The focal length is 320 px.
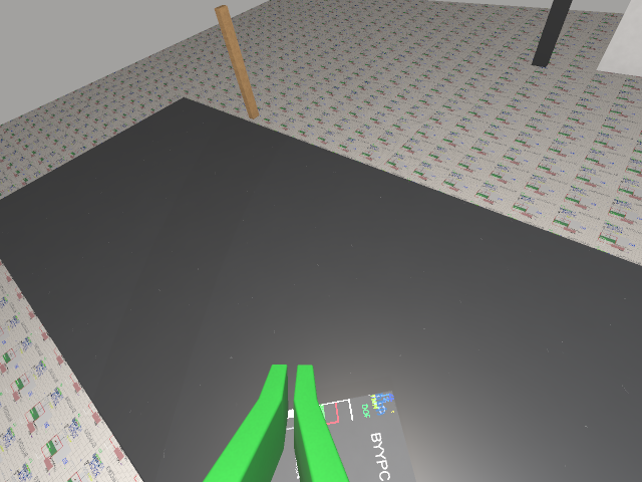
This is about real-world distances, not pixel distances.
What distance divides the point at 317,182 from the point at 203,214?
0.815ft

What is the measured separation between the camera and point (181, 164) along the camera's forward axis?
0.80 m

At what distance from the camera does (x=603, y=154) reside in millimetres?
1887

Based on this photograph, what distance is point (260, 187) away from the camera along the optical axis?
0.71 metres

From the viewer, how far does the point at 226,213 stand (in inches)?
26.23

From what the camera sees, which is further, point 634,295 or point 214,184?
point 214,184

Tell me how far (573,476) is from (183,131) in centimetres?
102.8

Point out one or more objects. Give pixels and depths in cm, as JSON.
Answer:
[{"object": "book", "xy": [358, 441], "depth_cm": 36.6}]

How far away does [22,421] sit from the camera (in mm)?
1332

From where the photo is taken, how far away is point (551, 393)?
387mm

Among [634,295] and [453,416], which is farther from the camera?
[634,295]

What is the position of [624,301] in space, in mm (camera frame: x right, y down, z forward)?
(417, 83, 445)

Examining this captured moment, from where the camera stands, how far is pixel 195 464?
387 millimetres

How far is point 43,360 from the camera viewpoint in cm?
149.7

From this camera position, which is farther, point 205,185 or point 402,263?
point 205,185

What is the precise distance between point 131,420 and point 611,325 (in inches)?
25.41

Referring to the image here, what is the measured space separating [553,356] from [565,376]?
24mm

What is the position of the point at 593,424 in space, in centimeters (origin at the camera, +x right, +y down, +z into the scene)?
(30.4, 20.5, 36.2)
